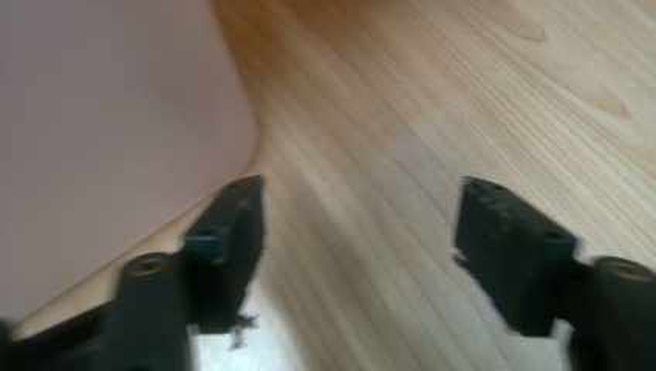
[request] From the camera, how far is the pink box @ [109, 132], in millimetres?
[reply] 91 mm
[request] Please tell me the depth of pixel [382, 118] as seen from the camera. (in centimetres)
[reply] 14.7 cm
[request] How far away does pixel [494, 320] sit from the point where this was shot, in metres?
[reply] 0.126 m
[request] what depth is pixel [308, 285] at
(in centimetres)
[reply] 12.8 cm
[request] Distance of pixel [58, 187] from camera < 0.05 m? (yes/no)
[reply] no
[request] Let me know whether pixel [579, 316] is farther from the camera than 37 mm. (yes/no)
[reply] yes
